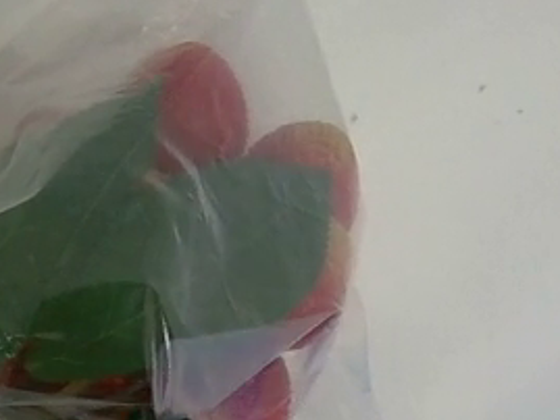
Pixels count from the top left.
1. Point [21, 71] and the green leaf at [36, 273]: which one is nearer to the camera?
the green leaf at [36, 273]
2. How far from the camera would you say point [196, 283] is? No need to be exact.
approx. 7 in
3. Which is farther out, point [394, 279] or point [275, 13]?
point [394, 279]
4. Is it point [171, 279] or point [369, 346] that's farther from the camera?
point [369, 346]
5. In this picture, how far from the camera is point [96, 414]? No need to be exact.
approx. 6 in
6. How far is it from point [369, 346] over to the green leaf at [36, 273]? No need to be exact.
approx. 8 in
